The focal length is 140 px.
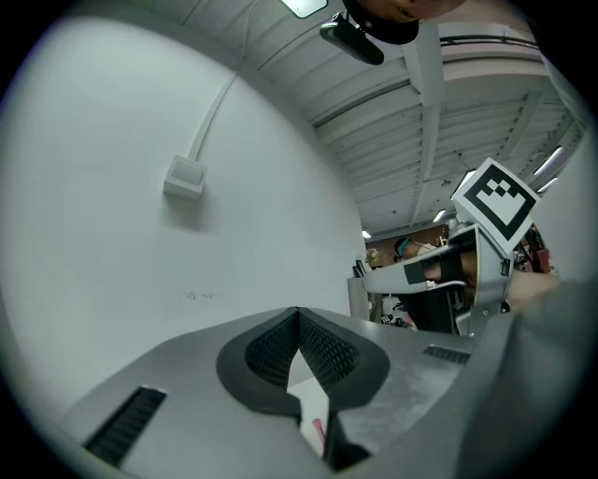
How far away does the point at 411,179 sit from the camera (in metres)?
2.199

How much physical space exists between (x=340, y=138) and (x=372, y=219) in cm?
325.3

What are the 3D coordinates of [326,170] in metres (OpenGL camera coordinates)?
(0.256, 0.624, -1.192)

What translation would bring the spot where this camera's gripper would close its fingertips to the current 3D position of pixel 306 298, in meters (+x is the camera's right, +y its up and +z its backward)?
(0.029, -0.197, -0.461)

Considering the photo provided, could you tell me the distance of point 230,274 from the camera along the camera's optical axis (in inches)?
13.30

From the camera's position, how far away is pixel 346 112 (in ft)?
3.622

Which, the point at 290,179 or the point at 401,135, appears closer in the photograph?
the point at 290,179

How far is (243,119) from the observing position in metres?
0.477

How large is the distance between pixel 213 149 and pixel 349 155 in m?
1.920

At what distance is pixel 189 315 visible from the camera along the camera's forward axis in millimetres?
235

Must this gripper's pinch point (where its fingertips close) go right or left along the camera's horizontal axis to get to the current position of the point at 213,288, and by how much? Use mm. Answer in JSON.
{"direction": "left", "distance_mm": 208}

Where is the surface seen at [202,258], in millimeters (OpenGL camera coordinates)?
(-222, -44, -290)

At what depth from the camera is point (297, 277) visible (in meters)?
0.551

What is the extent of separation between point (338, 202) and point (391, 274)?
121.0 centimetres

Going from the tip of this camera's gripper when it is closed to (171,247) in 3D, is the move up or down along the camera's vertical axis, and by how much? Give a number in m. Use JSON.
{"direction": "up", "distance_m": 0.037}

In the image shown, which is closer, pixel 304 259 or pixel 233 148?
pixel 233 148

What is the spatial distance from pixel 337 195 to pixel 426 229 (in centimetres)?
528.3

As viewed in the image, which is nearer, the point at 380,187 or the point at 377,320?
the point at 377,320

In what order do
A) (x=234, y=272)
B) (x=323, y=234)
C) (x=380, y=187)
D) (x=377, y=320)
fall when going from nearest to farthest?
(x=234, y=272)
(x=323, y=234)
(x=377, y=320)
(x=380, y=187)

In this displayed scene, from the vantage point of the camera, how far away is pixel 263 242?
45.4 centimetres

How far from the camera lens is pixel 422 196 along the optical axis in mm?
2493

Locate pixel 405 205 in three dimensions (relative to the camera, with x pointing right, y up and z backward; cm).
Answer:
(290.5, 93.5, -325.8)

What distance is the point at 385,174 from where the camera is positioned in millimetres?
2132

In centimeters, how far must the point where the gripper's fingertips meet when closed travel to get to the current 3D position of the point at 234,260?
30.4

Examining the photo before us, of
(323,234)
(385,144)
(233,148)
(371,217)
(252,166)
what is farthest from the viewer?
(371,217)

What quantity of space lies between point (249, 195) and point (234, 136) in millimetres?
247

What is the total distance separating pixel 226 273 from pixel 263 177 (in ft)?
1.249
